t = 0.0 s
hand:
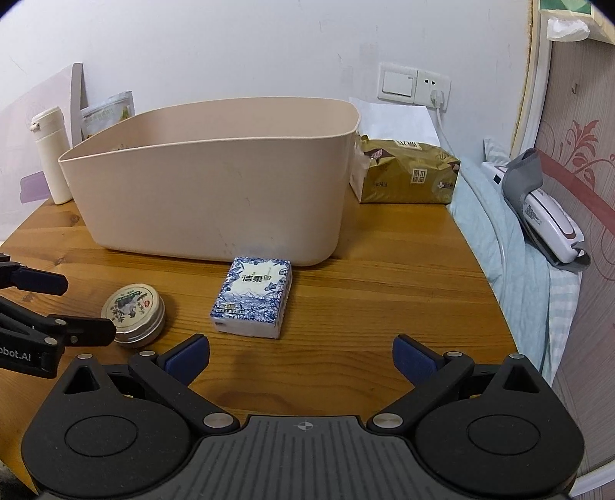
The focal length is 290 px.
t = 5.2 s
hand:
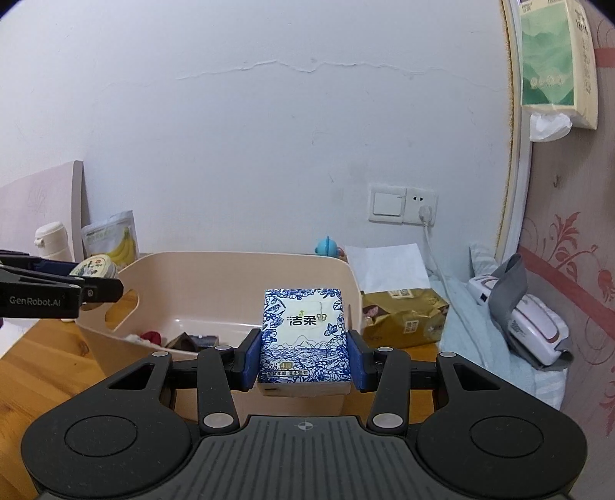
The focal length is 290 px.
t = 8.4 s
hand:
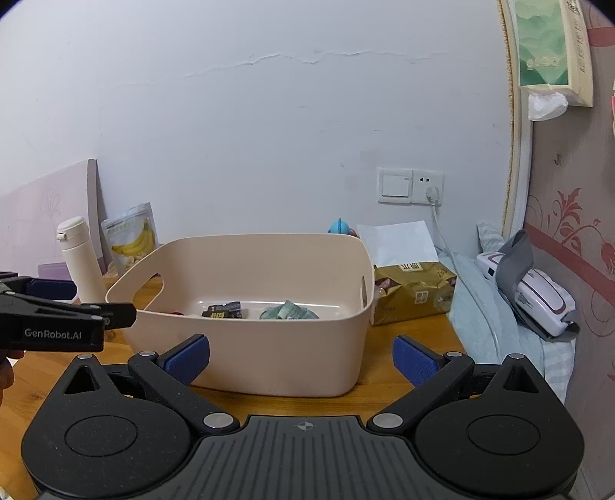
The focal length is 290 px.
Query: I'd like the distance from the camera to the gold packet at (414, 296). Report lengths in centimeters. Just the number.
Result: 37.8
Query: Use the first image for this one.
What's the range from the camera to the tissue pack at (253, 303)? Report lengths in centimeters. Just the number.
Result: 19.3
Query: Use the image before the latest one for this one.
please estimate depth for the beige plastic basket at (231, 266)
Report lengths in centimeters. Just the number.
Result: 39.0
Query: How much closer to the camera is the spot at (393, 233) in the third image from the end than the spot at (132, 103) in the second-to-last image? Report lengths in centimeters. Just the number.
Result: 24.3
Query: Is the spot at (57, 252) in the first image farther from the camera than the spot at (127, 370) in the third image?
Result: Yes.
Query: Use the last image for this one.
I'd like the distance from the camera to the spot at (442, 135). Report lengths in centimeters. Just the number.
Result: 59.5
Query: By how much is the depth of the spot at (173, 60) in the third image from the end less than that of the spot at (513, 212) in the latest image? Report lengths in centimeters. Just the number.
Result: 14.7
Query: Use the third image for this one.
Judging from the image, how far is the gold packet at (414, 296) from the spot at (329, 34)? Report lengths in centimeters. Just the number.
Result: 60.4
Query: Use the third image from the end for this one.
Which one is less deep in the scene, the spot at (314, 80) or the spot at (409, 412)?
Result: spot at (409, 412)
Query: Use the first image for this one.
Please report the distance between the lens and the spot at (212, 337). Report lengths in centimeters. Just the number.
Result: 19.6
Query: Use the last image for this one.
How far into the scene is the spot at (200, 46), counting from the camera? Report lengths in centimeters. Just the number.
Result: 50.9
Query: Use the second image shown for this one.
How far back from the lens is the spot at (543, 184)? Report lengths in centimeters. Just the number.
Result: 49.3
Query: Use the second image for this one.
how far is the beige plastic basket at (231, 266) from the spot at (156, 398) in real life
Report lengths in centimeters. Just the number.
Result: 33.8
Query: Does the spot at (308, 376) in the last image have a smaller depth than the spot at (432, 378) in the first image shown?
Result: No.
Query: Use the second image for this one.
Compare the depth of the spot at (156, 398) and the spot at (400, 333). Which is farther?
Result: spot at (400, 333)
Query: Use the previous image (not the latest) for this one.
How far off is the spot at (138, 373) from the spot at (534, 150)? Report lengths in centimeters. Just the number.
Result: 83.3
